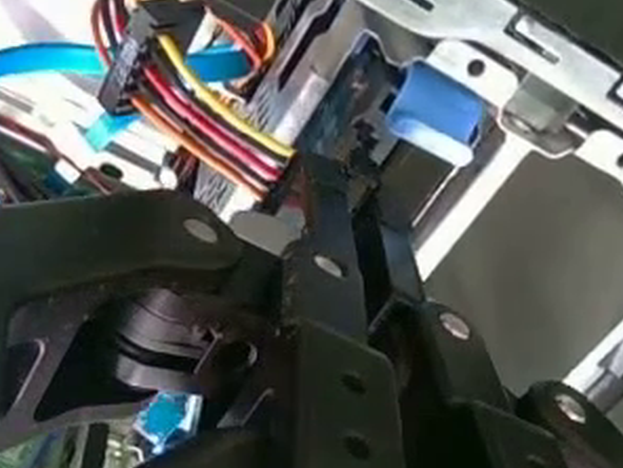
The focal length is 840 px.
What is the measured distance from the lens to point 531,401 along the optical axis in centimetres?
11.8

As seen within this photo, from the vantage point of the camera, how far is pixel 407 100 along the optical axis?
15.3cm

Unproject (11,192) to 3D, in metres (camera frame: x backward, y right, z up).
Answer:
(-0.263, -0.095, 0.013)

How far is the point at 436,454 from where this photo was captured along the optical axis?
107 millimetres

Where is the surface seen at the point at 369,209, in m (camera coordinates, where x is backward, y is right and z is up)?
(-0.155, 0.011, 0.004)

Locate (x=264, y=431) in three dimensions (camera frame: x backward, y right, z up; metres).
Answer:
(-0.086, -0.005, -0.020)

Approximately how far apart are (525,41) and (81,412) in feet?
0.297

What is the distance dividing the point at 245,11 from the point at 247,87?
0.291ft

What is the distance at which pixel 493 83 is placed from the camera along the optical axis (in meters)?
0.153

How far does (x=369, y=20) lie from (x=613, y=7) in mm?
47

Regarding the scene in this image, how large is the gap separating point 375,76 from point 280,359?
0.265 ft

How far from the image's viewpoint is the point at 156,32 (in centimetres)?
14.8

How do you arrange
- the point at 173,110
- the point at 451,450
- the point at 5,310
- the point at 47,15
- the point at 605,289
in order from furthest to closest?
the point at 47,15 → the point at 605,289 → the point at 173,110 → the point at 451,450 → the point at 5,310

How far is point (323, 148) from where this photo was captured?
16.6 centimetres

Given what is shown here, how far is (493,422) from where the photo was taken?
0.099m

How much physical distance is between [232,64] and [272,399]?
13.9 centimetres

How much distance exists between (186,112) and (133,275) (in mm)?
63

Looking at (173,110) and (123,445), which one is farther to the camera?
(123,445)

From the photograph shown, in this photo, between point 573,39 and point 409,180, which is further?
point 409,180

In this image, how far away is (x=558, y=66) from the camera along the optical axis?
0.141 metres

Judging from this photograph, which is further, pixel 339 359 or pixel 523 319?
pixel 523 319

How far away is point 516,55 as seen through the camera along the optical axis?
14.0 cm

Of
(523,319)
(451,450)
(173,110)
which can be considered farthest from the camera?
(523,319)
